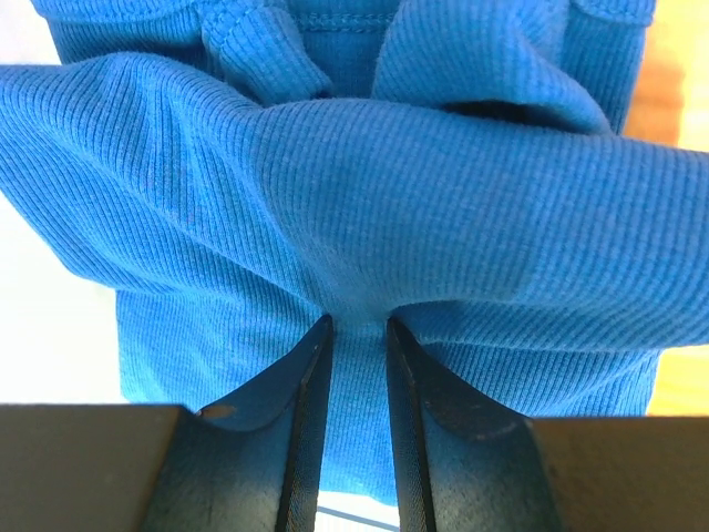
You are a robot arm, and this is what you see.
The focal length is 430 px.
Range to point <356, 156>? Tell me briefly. I'd estimate 9.3 centimetres.
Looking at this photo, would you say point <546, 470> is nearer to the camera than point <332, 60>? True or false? True.
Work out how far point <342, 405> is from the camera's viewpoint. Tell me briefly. Its depth is about 14.6 centimetres.
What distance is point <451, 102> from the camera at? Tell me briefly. Approximately 9.5 centimetres.
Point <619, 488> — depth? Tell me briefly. The depth is 2.9 centimetres.
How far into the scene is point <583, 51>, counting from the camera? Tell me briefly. It's 9.4 centimetres away.
